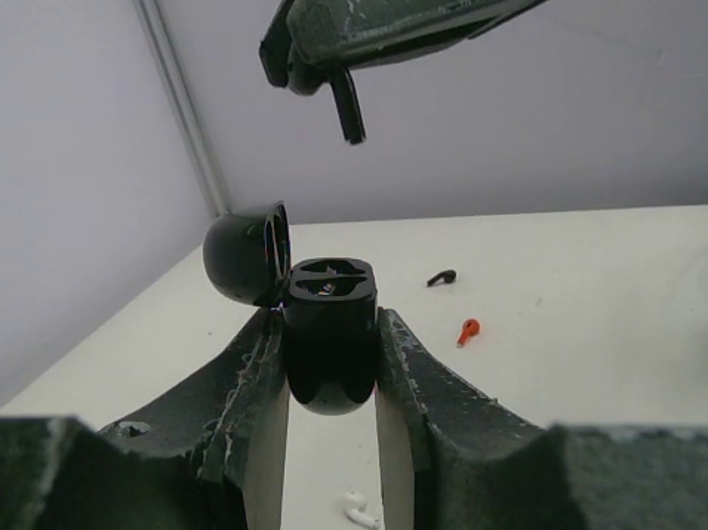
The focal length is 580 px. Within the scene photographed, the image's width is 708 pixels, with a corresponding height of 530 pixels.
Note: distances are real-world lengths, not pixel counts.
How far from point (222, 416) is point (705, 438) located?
61 millimetres

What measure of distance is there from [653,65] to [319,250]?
1.484 feet

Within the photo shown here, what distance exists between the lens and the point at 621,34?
642 mm

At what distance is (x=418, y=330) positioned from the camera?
0.57 metres

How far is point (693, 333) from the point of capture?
47.8 centimetres

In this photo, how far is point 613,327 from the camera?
50.8 centimetres

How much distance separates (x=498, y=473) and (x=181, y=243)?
904mm

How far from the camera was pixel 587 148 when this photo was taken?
0.72 m

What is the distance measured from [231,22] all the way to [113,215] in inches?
12.52

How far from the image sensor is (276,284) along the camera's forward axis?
0.13 metres

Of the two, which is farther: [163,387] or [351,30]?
[163,387]

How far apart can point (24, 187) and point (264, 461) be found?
2.269 feet

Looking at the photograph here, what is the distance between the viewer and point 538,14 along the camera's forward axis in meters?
0.66

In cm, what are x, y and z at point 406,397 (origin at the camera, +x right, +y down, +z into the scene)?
(0.8, 2.0, 8.9)

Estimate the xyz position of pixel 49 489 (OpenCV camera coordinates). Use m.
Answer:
(-0.018, 0.013, 0.034)

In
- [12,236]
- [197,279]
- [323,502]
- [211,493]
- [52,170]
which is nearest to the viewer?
[211,493]

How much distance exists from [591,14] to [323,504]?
57.8cm

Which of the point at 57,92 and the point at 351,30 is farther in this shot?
the point at 57,92

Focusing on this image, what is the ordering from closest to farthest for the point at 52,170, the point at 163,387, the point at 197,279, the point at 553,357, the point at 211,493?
the point at 211,493 < the point at 553,357 < the point at 163,387 < the point at 52,170 < the point at 197,279

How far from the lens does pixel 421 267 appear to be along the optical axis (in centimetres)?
67.9

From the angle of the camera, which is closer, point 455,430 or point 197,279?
point 455,430

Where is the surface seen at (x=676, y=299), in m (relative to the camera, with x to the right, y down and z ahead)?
(0.284, 0.031, 0.521)

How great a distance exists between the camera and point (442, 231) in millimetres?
751
